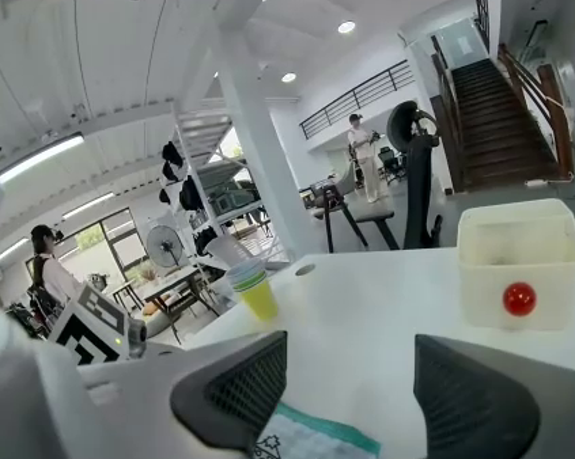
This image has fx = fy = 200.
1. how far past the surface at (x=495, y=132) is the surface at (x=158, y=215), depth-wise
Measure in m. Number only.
3.55
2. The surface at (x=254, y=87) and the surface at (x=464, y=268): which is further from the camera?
surface at (x=254, y=87)
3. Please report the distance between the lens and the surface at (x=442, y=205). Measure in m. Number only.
1.95
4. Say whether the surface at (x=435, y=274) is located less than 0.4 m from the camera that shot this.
yes
